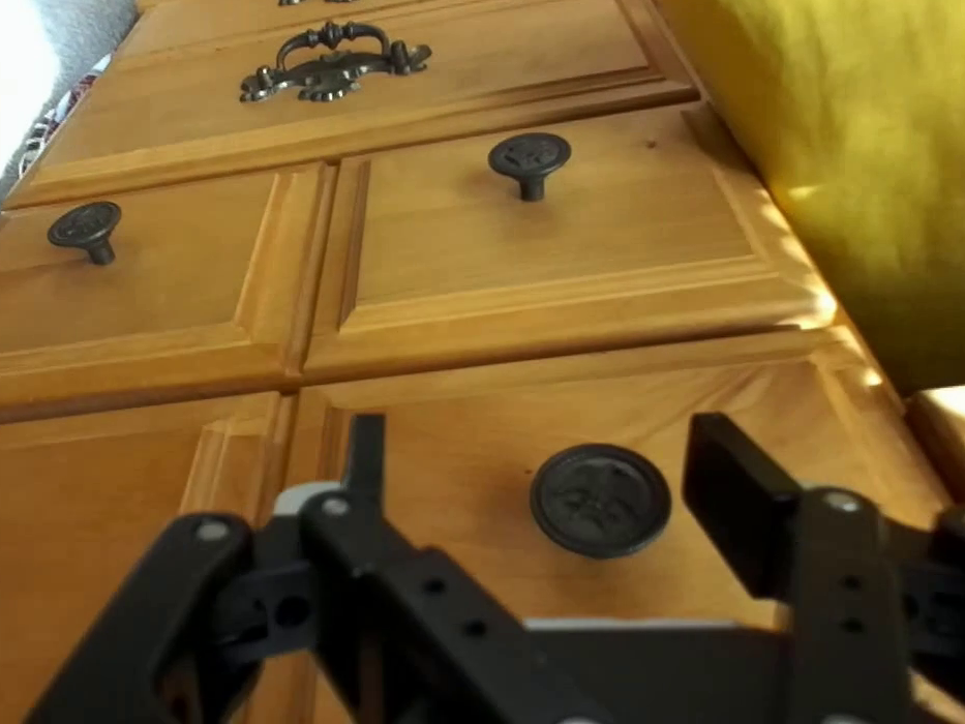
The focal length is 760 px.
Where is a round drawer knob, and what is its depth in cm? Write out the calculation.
Position in the image: (601, 502)
Edge pixels: (532, 484), (669, 518)
Apparent size = √((669 − 532)² + (518 − 484)²) = 141 px
Physical size ≈ 3.2 cm
Depth = focal length × physical size ÷ apparent size = 760 × 3.2 ÷ 141 = 17.2 cm
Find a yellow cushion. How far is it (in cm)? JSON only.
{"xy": [884, 167], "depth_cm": 26.8}
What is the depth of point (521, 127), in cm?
35.6
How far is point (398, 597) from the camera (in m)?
0.092
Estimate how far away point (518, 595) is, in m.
0.181
